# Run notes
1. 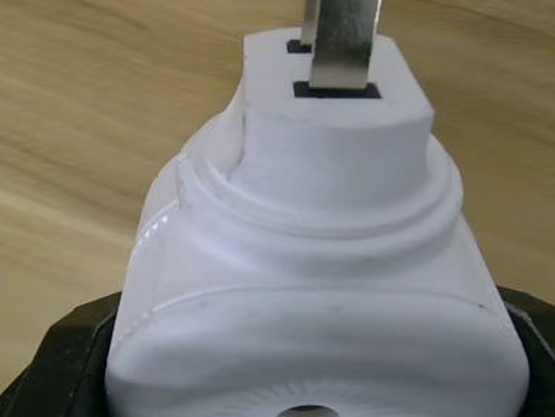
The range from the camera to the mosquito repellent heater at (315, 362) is 6.4 cm.
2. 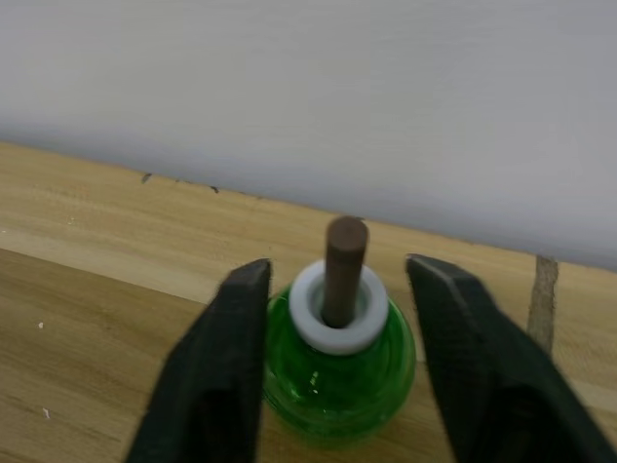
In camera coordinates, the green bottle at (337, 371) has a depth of 9.3 cm.
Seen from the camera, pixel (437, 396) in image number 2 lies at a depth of 7.7 cm.
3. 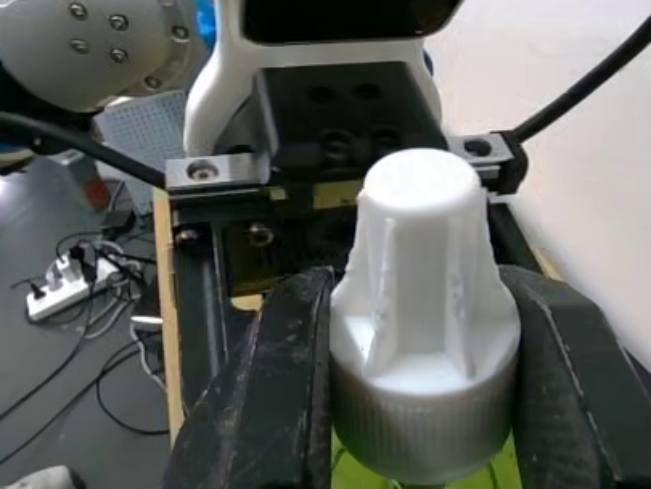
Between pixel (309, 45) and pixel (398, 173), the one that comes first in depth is pixel (398, 173).
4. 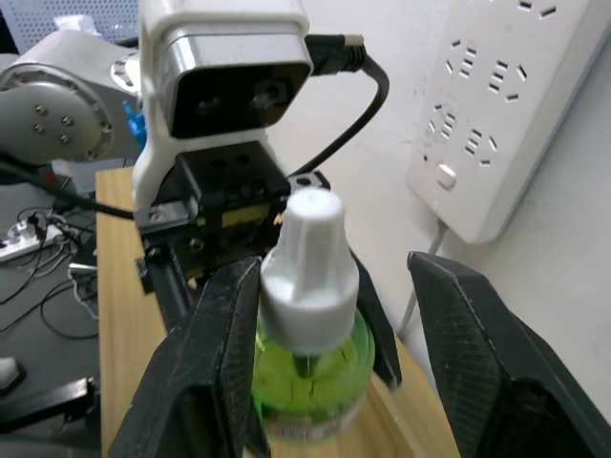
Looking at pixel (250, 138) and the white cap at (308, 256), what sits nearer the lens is the white cap at (308, 256).
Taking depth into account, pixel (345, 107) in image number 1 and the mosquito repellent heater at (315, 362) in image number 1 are 2.9 cm apart.
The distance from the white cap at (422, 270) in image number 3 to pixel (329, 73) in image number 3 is 8.1 cm.
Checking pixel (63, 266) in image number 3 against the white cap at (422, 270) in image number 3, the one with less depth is the white cap at (422, 270) in image number 3.
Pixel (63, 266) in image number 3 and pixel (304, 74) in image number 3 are 136.0 cm apart.
